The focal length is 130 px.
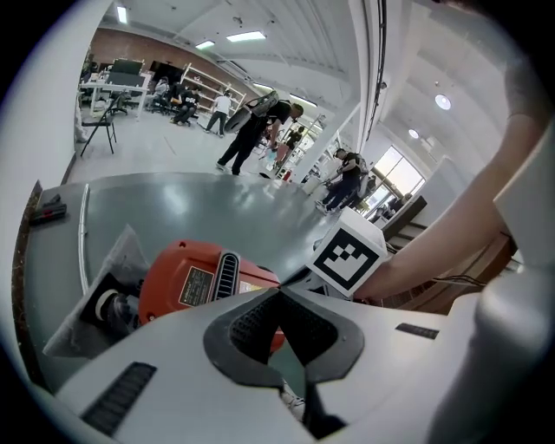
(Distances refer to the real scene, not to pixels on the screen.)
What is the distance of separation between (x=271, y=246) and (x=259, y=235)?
12.8 centimetres

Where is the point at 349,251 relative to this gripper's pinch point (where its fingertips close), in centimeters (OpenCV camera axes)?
(6.9, -2.4, 1.7)

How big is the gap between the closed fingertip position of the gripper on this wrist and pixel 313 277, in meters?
0.089

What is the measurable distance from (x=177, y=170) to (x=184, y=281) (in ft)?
6.348

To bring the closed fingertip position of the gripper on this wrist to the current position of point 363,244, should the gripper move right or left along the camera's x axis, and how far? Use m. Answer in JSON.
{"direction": "right", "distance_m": 0.082}

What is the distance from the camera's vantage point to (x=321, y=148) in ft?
8.500

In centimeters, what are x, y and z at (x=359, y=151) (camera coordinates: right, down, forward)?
(389.4, -340.3, 512.8)

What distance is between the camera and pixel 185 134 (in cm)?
241.7

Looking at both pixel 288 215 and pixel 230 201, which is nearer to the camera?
pixel 230 201

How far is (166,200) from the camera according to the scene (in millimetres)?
704

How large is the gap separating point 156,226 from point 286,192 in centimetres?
185.1

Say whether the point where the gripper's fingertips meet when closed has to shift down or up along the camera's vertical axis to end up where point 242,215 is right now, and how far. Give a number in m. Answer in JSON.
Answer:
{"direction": "up", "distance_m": 0.117}

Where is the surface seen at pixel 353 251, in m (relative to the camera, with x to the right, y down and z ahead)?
(0.081, 0.030, 0.125)

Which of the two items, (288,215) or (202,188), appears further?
(288,215)

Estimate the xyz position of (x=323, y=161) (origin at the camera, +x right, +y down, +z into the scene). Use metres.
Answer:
(1.401, -1.874, 3.644)

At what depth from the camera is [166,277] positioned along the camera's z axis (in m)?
0.143

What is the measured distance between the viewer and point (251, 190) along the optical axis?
4.885 ft

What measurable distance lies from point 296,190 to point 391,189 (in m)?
6.539

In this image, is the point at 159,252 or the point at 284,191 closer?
the point at 159,252

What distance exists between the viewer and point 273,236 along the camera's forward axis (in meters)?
1.100

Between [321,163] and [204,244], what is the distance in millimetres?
4204

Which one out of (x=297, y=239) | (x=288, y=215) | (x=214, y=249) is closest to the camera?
(x=214, y=249)

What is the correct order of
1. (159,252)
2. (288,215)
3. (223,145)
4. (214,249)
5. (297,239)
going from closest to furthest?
(214,249) < (159,252) < (297,239) < (288,215) < (223,145)

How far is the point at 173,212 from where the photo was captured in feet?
2.238

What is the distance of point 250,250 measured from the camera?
2.766ft

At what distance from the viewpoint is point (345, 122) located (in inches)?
88.39

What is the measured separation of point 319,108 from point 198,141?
418.3 cm
